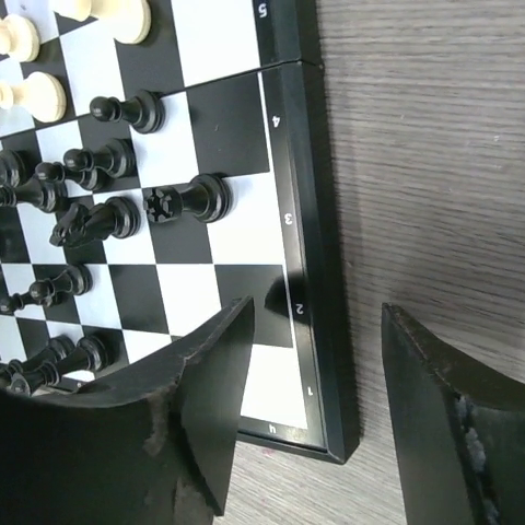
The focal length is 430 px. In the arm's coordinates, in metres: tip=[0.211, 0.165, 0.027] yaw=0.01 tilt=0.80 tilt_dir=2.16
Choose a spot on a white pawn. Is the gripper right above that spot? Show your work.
White pawn: at (11, 37)
Going straight down, the gripper lands at: (315, 313)
Gap right in the image ≈ -0.130 m
Gap up in the image ≈ 0.099 m
Image right, in the arm's axes = (cos(yaw), sin(yaw)) = (cos(0.01), sin(0.01)) = (1.000, 0.010)
Image up, in the arm's axes = (-sin(yaw), cos(yaw)) = (-0.010, 1.000)
Move = gap right × image right + gap up × image up = -0.130 × (1.000, 0.010) + 0.099 × (-0.010, 1.000) = (-0.131, 0.098) m
Goal = tip + move = (0.211, 0.165) + (-0.131, 0.098) = (0.080, 0.263) m
Length of the move = √((-0.131)² + 0.098²) = 0.164 m
Lined up (within 0.02 m)? 0.164 ≥ 0.02, so no
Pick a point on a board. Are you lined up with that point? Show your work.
Board: at (237, 77)
Going straight down, the gripper lands at: (315, 313)
Gap right in the image ≈ -0.026 m
Gap up in the image ≈ 0.078 m
Image right, in the arm's axes = (cos(yaw), sin(yaw)) = (cos(0.01), sin(0.01)) = (1.000, 0.010)
Image up, in the arm's axes = (-sin(yaw), cos(yaw)) = (-0.010, 1.000)
Move = gap right × image right + gap up × image up = -0.026 × (1.000, 0.010) + 0.078 × (-0.010, 1.000) = (-0.027, 0.078) m
Goal = tip + move = (0.211, 0.165) + (-0.027, 0.078) = (0.184, 0.243) m
Length of the move = √((-0.027)² + 0.078²) = 0.083 m
Lined up (within 0.02 m)? 0.083 ≥ 0.02, so no
